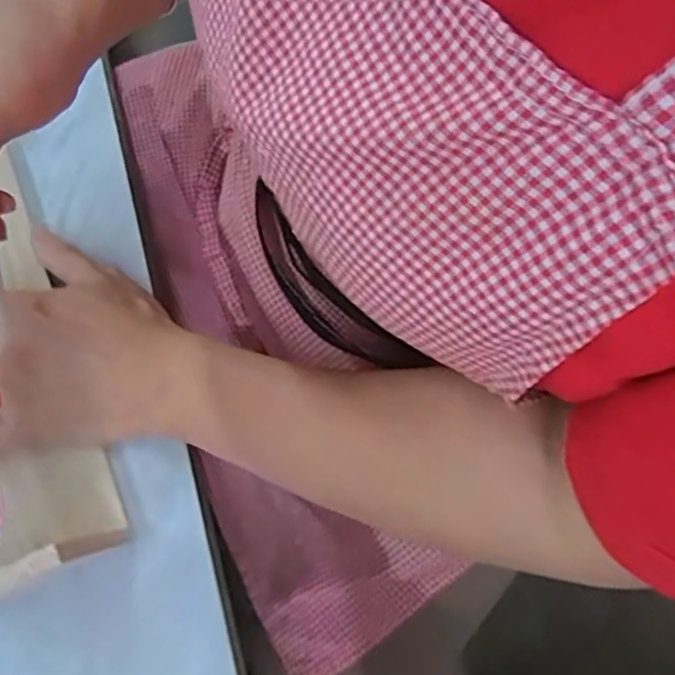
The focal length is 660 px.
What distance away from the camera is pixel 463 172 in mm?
176

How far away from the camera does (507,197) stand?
0.17 meters

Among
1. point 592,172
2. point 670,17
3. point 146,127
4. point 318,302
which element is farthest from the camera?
point 146,127

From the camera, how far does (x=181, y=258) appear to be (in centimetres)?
56.7

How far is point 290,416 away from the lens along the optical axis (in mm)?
309

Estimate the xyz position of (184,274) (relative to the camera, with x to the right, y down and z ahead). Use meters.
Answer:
(-0.135, -0.058, 0.575)

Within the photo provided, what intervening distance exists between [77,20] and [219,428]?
0.19 metres

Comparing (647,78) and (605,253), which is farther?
(605,253)

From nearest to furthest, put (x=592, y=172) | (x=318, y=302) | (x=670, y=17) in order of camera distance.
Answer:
(x=670, y=17) → (x=592, y=172) → (x=318, y=302)

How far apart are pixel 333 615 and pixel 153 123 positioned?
15.44 inches

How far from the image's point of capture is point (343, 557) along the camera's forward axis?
0.49m

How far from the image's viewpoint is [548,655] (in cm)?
102.7

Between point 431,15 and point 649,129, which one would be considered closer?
point 649,129

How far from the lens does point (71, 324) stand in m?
0.35

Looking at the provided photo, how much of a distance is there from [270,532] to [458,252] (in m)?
0.39

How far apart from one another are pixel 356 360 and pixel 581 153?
10.34 inches

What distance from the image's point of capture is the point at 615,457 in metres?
0.22

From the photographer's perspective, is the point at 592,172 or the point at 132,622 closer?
the point at 592,172

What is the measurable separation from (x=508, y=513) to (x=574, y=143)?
0.498 feet

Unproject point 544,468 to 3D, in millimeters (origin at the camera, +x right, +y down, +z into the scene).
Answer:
(76, 46, 258)

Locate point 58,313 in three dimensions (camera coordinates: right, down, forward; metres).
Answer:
(-0.152, -0.014, 0.353)

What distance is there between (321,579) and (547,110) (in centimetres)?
41.4

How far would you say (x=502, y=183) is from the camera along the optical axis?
6.63 inches
